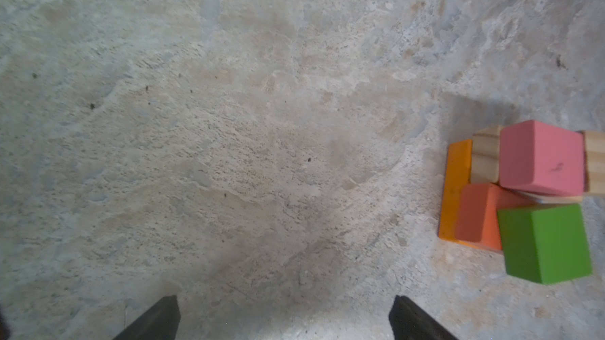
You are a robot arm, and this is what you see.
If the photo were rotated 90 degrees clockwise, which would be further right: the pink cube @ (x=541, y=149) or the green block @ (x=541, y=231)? the pink cube
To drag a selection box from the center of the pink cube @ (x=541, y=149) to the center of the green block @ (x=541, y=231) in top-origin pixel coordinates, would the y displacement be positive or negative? positive
